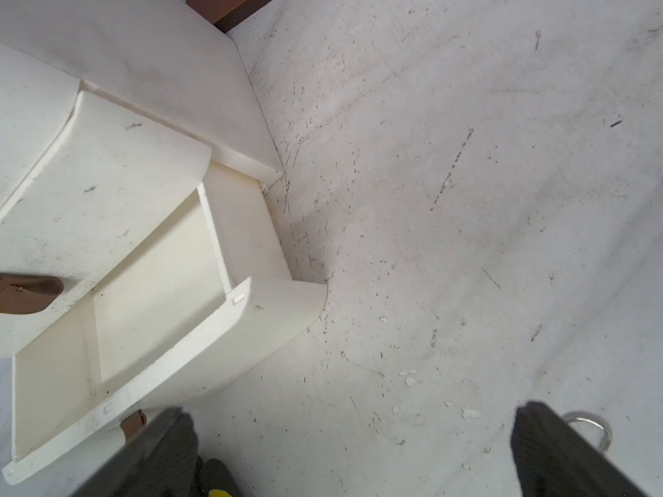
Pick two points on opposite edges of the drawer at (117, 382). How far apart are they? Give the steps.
Real span ~ 24.9 cm
Opposite edges: (15, 483), (274, 230)
Apparent span = sqrt((274 - 15)**2 + (483 - 230)**2) = 362 px
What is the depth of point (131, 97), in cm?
20.3
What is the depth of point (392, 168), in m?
0.264
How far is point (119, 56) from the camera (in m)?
0.215
